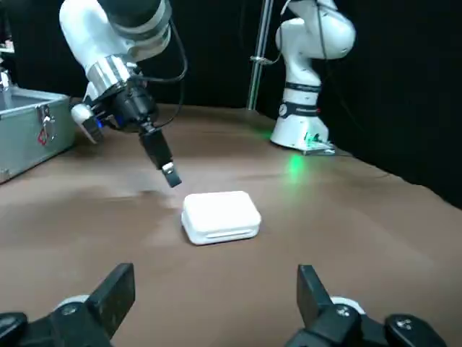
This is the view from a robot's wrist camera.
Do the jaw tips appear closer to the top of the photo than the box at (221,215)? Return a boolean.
false
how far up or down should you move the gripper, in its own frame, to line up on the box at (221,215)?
3.7 cm down
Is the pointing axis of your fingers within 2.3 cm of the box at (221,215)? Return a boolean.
false
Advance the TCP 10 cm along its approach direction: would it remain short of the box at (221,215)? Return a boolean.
true
